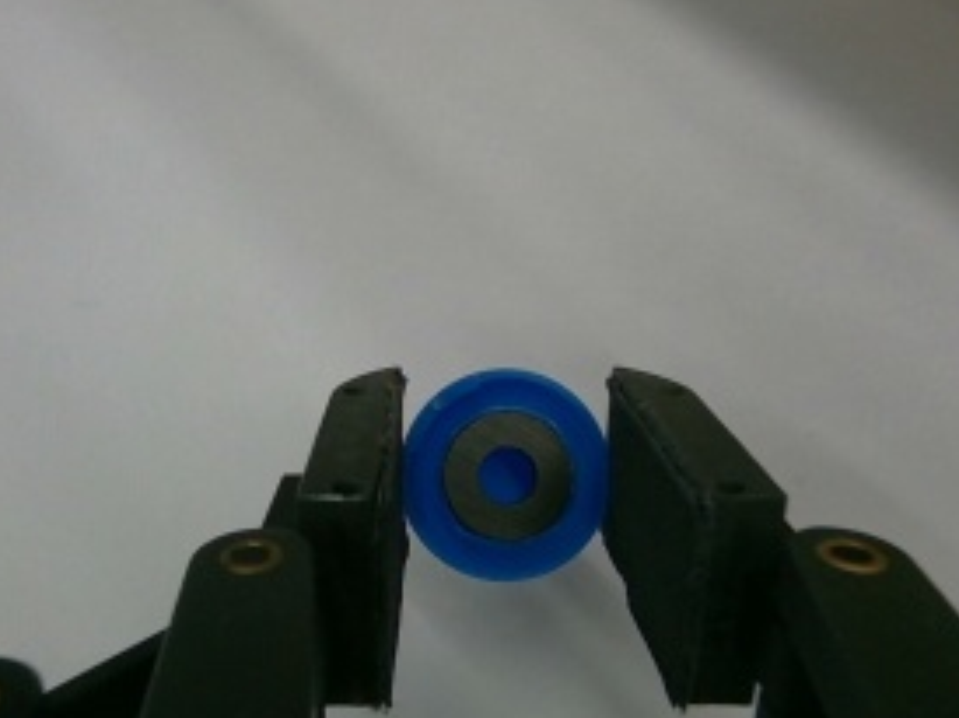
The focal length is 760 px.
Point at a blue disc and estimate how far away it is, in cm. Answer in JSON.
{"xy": [498, 404], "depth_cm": 8.9}
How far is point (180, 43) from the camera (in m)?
0.183
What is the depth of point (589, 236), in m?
0.152
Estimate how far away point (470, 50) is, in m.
0.174
